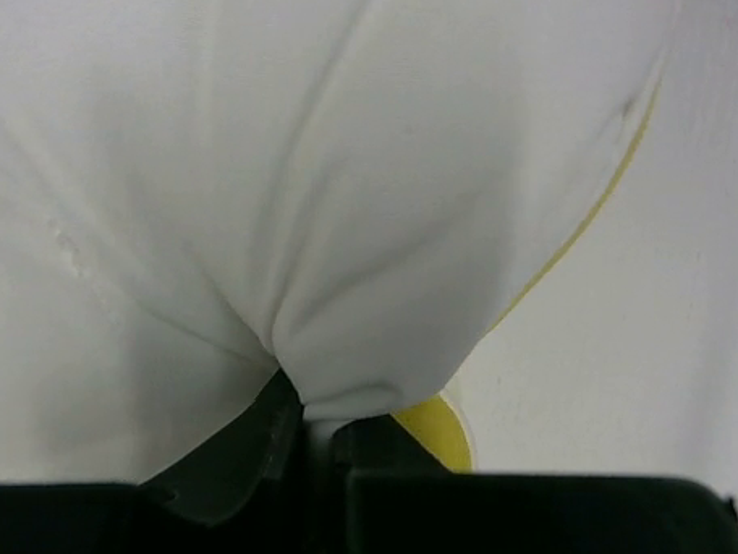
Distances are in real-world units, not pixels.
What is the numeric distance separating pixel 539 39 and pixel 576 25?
0.013 metres

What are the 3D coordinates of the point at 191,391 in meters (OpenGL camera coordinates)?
(-0.053, -0.034, -0.184)

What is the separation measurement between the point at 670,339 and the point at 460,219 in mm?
88

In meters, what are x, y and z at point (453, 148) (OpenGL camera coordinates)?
(0.023, 0.035, -0.177)

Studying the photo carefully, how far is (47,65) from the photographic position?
0.553ft

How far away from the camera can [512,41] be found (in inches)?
7.08

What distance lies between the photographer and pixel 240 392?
18.3cm

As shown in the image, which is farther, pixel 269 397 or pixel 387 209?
pixel 387 209

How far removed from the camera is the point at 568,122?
187 millimetres

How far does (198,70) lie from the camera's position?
0.173 m

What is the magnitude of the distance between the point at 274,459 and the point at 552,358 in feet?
0.446

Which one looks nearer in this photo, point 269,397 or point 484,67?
point 269,397

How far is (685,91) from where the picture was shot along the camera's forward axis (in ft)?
0.631

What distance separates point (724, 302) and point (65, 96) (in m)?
0.209

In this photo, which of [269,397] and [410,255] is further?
[410,255]

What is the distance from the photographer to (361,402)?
0.112 meters

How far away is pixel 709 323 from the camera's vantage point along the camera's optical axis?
8.20 inches
